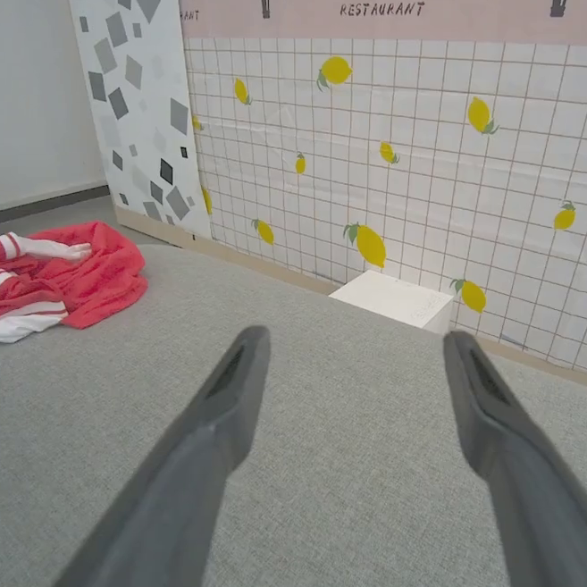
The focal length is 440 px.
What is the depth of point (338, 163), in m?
0.99
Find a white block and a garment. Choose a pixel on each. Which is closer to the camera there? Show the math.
White block: at (381, 294), depth ≈ 96.1 cm
Garment: at (8, 285), depth ≈ 38.5 cm
Depths: 38.5 < 96.1
Closer: garment
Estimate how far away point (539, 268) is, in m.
0.82
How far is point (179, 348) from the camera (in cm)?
38.6
